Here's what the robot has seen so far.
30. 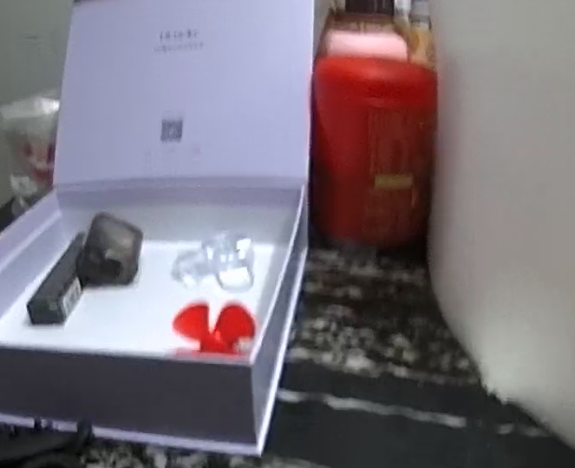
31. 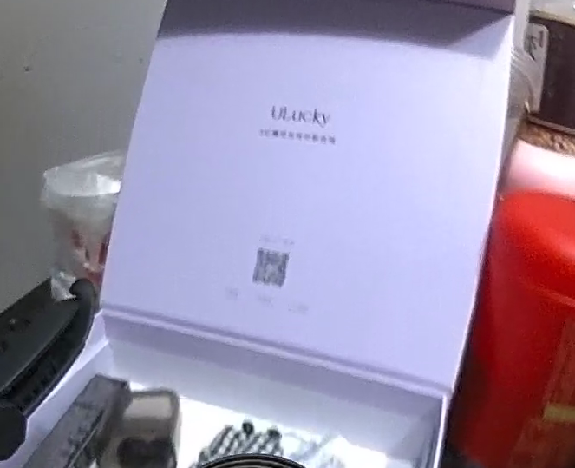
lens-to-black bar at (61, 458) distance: 9.9 inches
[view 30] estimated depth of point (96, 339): 13.1 inches
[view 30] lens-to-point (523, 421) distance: 10.5 inches
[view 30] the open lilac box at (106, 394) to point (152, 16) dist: 13.5 inches
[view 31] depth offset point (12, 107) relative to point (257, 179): 12.2 inches
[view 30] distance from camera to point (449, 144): 13.7 inches
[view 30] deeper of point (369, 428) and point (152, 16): Point (152, 16)
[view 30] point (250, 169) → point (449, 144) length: 6.2 inches
